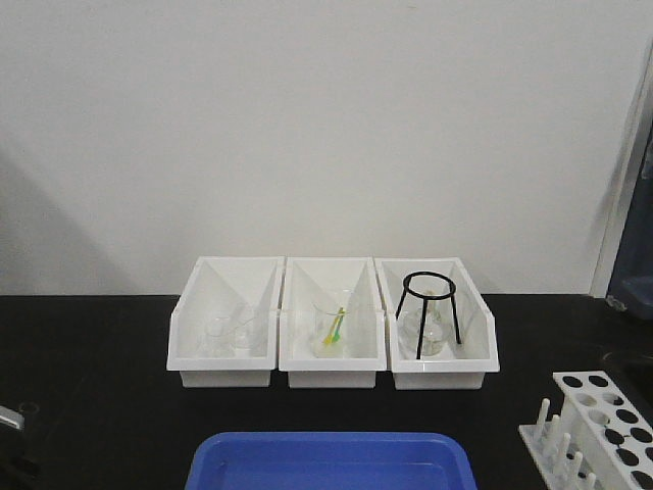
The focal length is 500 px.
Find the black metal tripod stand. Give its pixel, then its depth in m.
(406, 284), 0.899 m
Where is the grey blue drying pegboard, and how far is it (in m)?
(632, 281), 0.950 m
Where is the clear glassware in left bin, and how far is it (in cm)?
(224, 335), 85.6 cm
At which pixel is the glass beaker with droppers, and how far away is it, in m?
(332, 312), 0.922 m
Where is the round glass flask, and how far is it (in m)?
(434, 342), 0.838 m
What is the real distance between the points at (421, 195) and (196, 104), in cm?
42.7
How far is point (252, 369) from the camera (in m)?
0.723
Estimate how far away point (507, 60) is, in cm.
82.7
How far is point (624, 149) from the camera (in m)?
0.880
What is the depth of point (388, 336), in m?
0.733
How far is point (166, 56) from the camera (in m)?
0.822
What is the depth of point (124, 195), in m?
0.921
